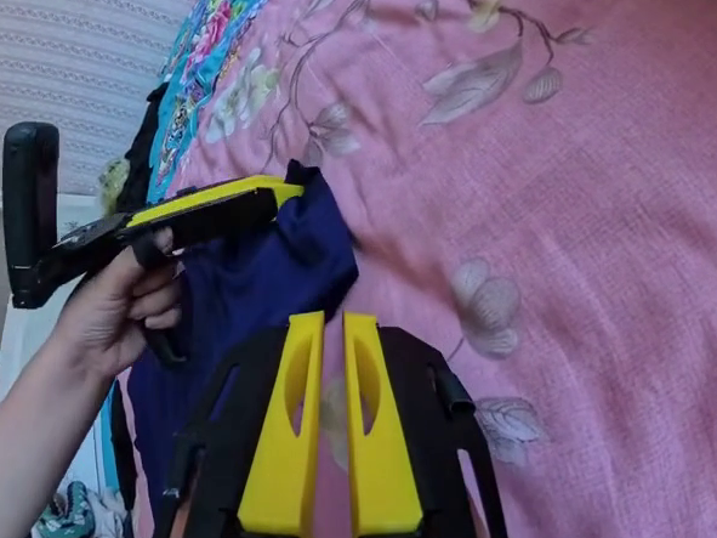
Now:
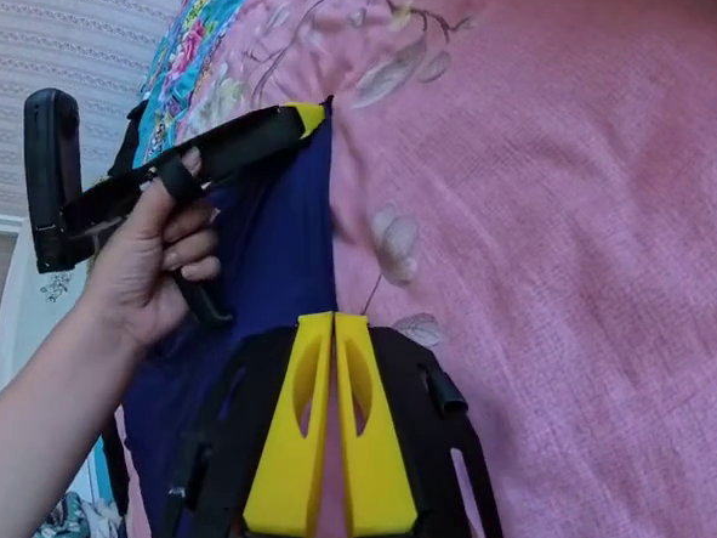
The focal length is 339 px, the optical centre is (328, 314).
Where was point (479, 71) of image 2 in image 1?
[601, 101]
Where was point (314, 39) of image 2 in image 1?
[369, 27]
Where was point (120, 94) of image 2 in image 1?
[141, 74]
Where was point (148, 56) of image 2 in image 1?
[170, 37]
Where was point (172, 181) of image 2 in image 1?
moved
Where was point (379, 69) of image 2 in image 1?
[456, 74]
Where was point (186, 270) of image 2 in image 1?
moved
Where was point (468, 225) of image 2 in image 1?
[585, 303]
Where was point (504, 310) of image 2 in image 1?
[616, 416]
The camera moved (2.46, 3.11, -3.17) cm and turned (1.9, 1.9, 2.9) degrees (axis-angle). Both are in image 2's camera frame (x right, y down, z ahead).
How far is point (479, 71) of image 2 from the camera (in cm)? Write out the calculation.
Match in image 1: (601, 101)
Lens distortion: too large to triangulate
Depth by eye ≈ 12.4 cm
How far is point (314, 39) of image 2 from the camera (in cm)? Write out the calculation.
Match in image 1: (369, 27)
Lens distortion: too large to triangulate
Depth by eye ≈ 22.1 cm
